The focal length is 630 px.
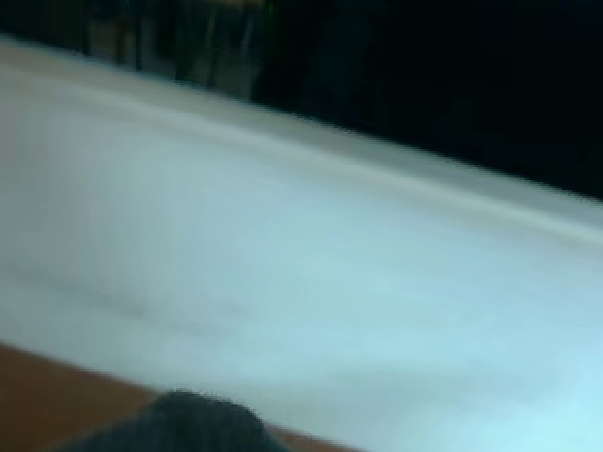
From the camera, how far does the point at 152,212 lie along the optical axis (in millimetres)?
667

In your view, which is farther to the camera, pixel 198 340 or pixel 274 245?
pixel 198 340

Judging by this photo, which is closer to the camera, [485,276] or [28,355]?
[485,276]

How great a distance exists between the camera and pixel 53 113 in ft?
2.03

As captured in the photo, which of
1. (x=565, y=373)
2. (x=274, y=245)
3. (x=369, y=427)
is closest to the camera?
(x=274, y=245)

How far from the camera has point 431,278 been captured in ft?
2.24

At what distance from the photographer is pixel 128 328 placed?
749 mm

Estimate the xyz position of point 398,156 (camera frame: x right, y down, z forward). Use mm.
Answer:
(94, -69, 663)

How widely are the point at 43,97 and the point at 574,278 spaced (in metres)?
0.56

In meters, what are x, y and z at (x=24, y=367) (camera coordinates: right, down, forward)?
(-0.353, 0.180, 0.753)

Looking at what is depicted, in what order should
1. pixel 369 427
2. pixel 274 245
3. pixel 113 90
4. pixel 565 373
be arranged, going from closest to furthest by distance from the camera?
pixel 113 90 < pixel 274 245 < pixel 565 373 < pixel 369 427

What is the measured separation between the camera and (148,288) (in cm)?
71.7

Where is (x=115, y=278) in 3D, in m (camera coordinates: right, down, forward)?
(-0.218, 0.061, 0.712)

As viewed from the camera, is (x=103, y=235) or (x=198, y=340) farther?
(x=198, y=340)

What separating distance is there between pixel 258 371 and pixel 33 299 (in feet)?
0.96

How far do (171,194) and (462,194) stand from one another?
0.29 meters

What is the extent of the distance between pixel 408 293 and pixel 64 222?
0.39 m

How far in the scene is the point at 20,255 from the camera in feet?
2.32

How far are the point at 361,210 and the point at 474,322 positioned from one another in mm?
183

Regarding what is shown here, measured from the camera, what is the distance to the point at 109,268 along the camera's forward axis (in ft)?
2.32

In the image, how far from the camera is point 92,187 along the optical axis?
2.156ft

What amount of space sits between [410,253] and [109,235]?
325 mm

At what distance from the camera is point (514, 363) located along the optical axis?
28.79 inches
